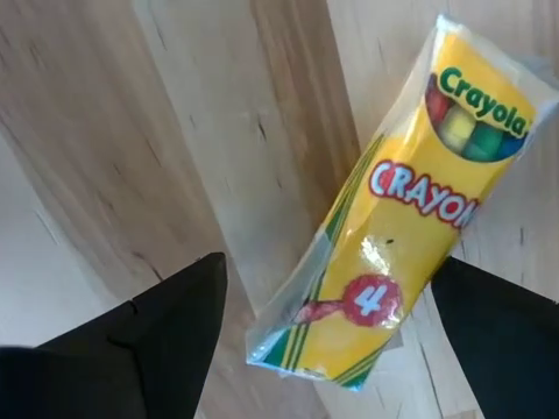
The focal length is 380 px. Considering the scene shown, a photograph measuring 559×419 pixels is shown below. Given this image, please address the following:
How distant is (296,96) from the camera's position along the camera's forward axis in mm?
98

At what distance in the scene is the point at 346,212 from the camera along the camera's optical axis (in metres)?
0.09

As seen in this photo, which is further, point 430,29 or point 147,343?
point 430,29

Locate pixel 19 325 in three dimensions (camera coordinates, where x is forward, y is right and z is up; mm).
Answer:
(121, -82, -37)

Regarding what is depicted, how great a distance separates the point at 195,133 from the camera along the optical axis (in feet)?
0.33

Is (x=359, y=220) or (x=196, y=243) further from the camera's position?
(x=196, y=243)

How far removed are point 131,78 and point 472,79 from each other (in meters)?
0.08

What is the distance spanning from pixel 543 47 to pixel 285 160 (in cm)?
7.3

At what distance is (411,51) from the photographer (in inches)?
3.70

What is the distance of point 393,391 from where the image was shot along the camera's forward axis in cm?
13.5

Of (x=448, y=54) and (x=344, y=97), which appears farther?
(x=344, y=97)

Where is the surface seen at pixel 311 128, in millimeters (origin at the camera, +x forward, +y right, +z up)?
(101, 9, 22)

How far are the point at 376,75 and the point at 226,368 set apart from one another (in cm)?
10.4

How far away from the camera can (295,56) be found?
0.309ft

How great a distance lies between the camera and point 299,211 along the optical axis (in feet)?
0.36

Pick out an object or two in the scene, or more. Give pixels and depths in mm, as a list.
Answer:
- yellow crayon packet (410, 221): 83 mm

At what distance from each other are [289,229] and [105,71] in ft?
0.21

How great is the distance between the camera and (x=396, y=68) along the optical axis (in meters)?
0.10
